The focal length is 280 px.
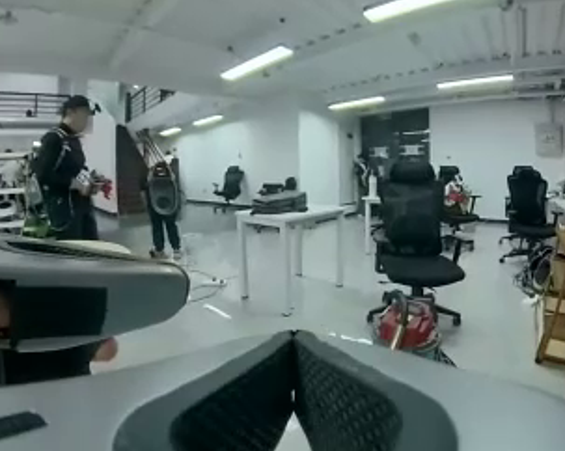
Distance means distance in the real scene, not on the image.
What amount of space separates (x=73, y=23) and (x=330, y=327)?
4.045 meters

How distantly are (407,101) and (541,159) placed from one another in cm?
281.3

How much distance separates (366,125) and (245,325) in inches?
200.16

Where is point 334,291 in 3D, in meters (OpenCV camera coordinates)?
(0.469, 0.606, 2.530)

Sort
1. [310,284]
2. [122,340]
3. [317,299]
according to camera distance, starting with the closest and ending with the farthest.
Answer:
[122,340], [317,299], [310,284]

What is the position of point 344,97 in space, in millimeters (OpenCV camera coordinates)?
(1209, -2510, 5137)

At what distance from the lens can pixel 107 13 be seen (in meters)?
2.276

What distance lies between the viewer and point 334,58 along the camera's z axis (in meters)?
3.882

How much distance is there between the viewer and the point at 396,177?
6.683 ft

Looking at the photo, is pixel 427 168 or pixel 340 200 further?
pixel 340 200

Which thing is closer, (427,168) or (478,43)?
(427,168)

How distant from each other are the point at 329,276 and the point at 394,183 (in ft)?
4.101

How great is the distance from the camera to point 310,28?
2.964m

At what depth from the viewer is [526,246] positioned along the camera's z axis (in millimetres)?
3182

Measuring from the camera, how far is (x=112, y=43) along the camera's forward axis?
117.62 inches

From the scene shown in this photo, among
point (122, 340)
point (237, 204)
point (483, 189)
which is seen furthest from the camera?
point (237, 204)

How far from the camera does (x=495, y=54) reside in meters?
3.216

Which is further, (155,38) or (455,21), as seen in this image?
(155,38)

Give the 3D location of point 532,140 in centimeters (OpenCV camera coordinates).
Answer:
(459.4, -146.2, 397.9)

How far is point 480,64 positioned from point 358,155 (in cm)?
305.8

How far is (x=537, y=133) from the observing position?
389.7cm

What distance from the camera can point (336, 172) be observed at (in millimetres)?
5650

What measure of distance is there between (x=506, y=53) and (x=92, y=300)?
5247 millimetres
